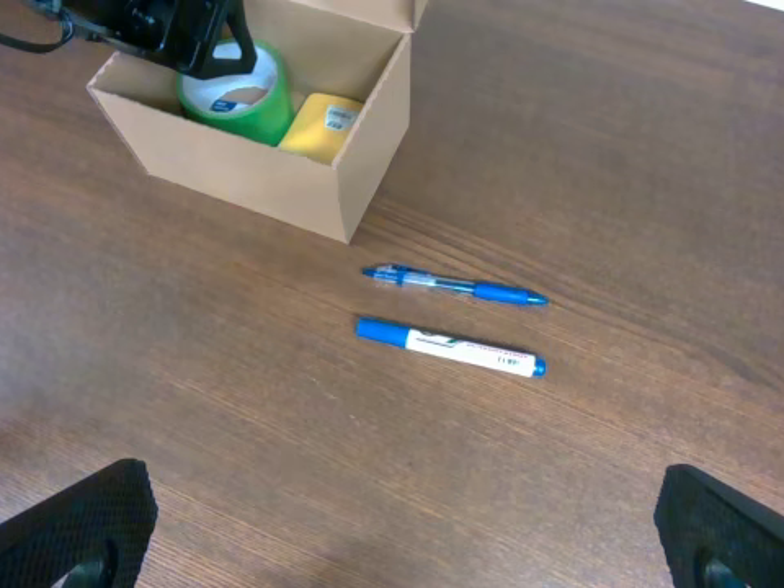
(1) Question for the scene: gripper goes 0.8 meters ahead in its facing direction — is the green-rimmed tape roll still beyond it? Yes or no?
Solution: no
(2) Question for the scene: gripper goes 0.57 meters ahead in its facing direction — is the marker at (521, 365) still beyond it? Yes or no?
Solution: no
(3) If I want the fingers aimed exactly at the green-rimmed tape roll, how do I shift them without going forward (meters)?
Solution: It needs 0.166 meters to the left and 0.037 meters up.
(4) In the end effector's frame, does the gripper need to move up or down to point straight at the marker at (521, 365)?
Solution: In the gripper's frame, pointing straight at the marker at (521, 365) requires the gripper to move down.
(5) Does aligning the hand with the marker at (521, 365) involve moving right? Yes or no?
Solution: yes
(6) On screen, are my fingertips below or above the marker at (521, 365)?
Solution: In the 2D image, the fingertips are below the marker at (521, 365).
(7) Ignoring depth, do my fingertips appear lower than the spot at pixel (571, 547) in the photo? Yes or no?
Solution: No.
